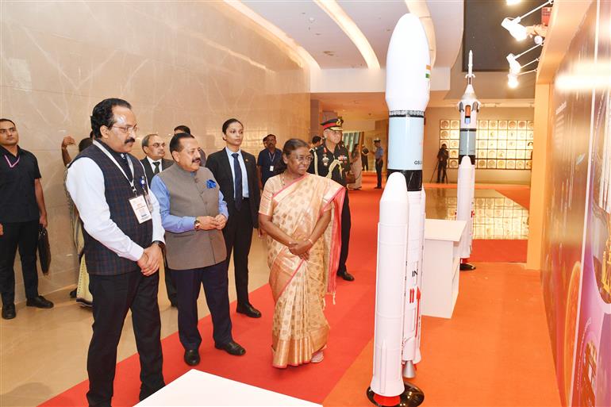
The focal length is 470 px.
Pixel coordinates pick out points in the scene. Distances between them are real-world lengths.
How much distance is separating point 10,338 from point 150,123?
328 centimetres

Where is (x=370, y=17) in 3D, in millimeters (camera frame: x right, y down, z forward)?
(1174, -3331, 8500)

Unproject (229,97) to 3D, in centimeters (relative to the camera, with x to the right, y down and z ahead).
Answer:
(-135, -188, 842)

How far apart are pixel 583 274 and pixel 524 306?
2.77m

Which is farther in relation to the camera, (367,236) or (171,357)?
(367,236)

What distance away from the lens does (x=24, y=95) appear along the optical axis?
4512 mm

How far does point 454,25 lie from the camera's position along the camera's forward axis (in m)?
9.02

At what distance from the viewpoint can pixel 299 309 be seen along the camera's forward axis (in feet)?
10.3

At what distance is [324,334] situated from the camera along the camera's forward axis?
329 centimetres

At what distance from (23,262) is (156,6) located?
3751mm

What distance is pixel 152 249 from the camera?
254 centimetres

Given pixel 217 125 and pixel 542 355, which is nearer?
pixel 542 355

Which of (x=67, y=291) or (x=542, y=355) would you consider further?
(x=67, y=291)

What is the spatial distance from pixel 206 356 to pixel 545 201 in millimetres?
3872

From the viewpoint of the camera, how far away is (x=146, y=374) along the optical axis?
271 cm

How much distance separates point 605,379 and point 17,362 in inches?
136

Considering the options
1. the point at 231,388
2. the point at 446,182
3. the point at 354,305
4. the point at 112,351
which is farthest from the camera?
the point at 446,182

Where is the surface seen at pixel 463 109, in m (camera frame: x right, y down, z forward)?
(1.96, -1.16, 5.87)

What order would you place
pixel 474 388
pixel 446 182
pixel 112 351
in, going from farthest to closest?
pixel 446 182
pixel 474 388
pixel 112 351

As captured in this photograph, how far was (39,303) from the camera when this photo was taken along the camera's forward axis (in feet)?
14.3

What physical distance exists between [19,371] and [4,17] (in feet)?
10.3

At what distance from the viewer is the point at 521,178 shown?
20.3 m

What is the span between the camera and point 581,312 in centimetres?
209
